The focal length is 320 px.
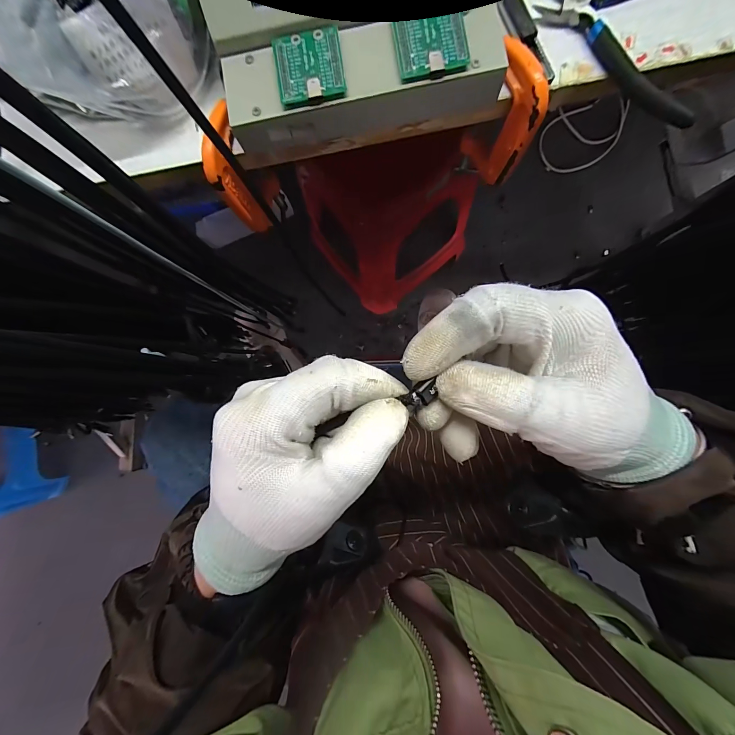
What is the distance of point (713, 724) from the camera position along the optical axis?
0.127m

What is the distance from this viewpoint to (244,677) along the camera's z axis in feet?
0.544

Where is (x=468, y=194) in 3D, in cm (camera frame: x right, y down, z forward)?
(23.6, -40.4, 74.9)

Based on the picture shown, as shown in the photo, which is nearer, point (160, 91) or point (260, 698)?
point (260, 698)

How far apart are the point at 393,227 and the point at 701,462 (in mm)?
677

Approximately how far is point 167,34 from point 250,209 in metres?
0.101

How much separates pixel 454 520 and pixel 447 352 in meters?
0.286

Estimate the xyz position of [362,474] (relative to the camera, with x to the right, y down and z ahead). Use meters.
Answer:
(-0.002, 0.038, 0.115)

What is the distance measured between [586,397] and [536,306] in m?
0.036

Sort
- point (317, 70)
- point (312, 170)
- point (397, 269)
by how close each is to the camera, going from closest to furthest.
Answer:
point (317, 70)
point (312, 170)
point (397, 269)

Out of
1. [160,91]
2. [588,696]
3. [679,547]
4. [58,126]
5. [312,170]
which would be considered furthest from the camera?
[312,170]

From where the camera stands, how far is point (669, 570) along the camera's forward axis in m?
0.172

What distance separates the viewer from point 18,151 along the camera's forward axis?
132 millimetres

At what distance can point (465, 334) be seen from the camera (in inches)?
4.48

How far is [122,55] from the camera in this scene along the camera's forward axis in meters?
0.185

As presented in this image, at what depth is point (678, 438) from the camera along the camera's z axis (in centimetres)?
13.3

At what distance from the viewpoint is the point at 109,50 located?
7.11 inches

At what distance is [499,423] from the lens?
0.392ft

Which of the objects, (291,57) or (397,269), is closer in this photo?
(291,57)

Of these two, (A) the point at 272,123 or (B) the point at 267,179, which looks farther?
(B) the point at 267,179

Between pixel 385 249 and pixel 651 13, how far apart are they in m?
0.542

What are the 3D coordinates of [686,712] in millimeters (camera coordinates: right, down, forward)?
(134, 145, 135)
